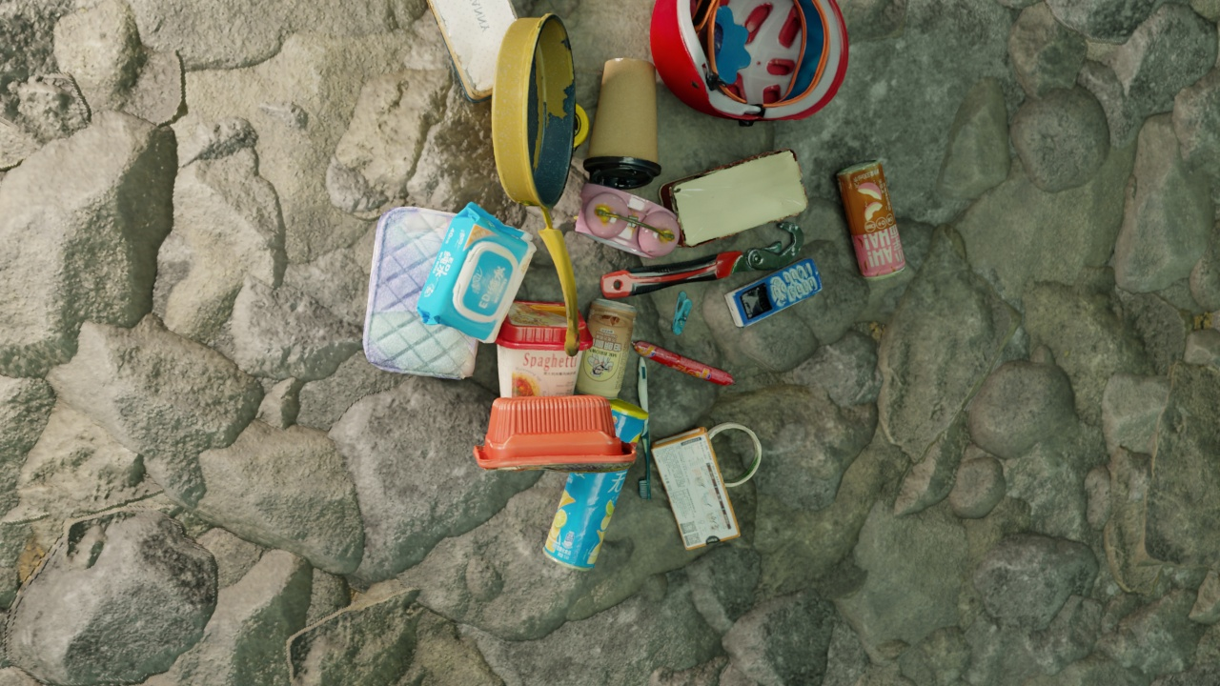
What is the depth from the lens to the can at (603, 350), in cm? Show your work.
Opposite edges: (615, 300), (598, 395)
Physical size parallel to the image plane ≈ 11.9 cm
Apparent size = √((615 - 598)² + (395 - 300)²) = 97 px
Focal length ≈ 870 px
Distance = focal length × physical size / apparent size = 870 × 11.9 / 97 = 106.7 cm
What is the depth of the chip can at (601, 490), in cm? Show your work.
Opposite edges: (626, 402), (565, 566)
Physical size parallel to the image plane ≈ 22.0 cm
Apparent size = √((626 - 565)² + (566 - 402)²) = 175 px
Distance = focal length × physical size / apparent size = 870 × 22.0 / 175 = 109.4 cm
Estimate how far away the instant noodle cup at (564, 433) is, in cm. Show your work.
Opposite edges: (473, 448), (634, 448)
Physical size parallel to the image plane ≈ 17.5 cm
Apparent size = 634 - 473 = 161 px
Distance = focal length × physical size / apparent size = 870 × 17.5 / 161 = 94.6 cm
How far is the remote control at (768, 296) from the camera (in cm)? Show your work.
Opposite edges: (730, 313), (819, 273)
Physical size parallel to the image plane ≈ 12.6 cm
Apparent size = √((819 - 730)² + (313 - 273)²) = 98 px
Distance = focal length × physical size / apparent size = 870 × 12.6 / 98 = 111.9 cm
